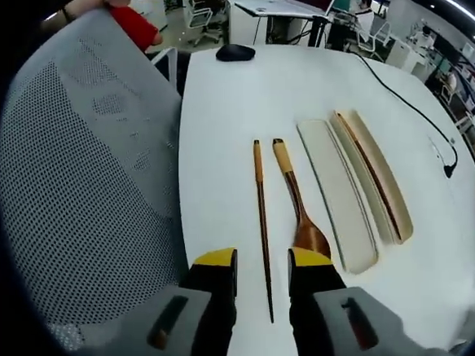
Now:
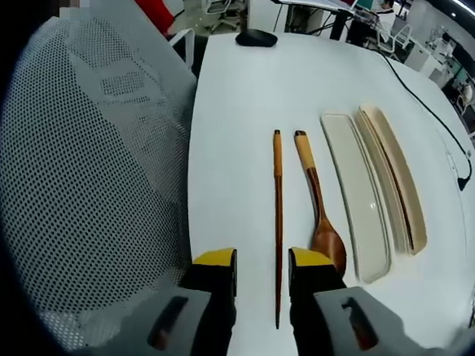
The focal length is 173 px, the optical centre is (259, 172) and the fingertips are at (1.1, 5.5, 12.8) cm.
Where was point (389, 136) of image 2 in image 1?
[366, 135]
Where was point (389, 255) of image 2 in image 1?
[375, 246]
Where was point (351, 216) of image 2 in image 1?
[332, 212]
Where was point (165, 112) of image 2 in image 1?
[153, 129]
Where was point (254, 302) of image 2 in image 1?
[248, 301]
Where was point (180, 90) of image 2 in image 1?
[165, 108]
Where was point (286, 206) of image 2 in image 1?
[268, 209]
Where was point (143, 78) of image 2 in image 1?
[130, 97]
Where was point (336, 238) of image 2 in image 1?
[318, 233]
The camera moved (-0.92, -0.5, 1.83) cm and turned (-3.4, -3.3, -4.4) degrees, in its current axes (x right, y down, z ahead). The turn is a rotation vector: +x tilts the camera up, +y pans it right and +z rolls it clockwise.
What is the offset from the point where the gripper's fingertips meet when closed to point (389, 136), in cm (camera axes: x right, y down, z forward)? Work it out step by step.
Match in image 1: (366, 135)
Lens distortion: too large to triangulate
Estimated depth ≈ 21.0 cm
Right of the camera ≈ 20.5 cm
Down from the camera ≈ -5.7 cm
From the fingertips = (right, down, depth) - fingertips = (20.5, -5.7, 21.0) - (1.1, 5.5, 12.8) = (19.4, -11.2, 8.2) cm
Would the fingertips close on that exact spot? no
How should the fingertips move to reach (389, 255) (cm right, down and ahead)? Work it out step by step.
Match in image 1: (375, 246)
Lens distortion: too large to triangulate
Estimated depth ≈ 15.6 cm
Right of the camera ≈ 16.7 cm
Down from the camera ≈ 10.7 cm
From the fingertips = (right, down, depth) - fingertips = (16.7, 10.7, 15.6) - (1.1, 5.5, 12.8) = (15.6, 5.2, 2.8) cm
Would the fingertips close on that exact spot? no
